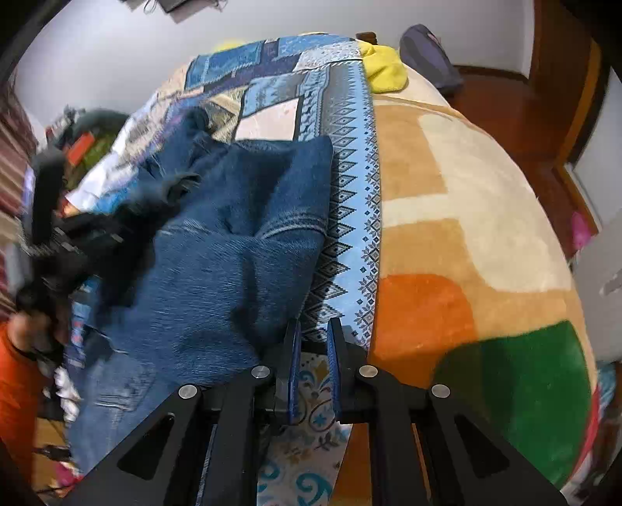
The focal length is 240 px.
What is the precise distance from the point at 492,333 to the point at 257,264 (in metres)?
0.143

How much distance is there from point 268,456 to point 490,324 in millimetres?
145

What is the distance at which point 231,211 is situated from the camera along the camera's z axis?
0.463ft

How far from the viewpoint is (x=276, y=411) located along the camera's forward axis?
0.062m

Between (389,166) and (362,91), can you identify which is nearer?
(389,166)

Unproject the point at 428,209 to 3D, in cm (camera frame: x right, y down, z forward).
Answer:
(7.8, -3.6, 14.6)

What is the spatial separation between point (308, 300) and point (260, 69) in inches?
19.98

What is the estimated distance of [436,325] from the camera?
0.405 feet

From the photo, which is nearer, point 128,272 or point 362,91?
point 128,272

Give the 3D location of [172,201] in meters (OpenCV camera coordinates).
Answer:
(-0.122, -0.053, 0.177)

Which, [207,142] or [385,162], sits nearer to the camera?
[385,162]

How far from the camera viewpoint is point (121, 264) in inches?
6.09

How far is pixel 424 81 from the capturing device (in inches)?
13.65

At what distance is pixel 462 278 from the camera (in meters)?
0.128

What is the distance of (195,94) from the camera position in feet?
1.652

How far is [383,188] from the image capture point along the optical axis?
0.531 feet

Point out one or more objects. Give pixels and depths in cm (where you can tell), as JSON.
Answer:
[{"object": "patterned cloth", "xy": [350, 218], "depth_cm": 16.2}, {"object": "wooden floor", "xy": [505, 105]}, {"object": "plush blanket", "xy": [447, 195], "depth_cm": 14.5}, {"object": "dark bag", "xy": [428, 55]}, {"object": "jeans", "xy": [233, 253], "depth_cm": 11.6}, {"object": "yellow cloth", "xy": [385, 66], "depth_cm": 28.8}]

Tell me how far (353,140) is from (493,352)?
195mm
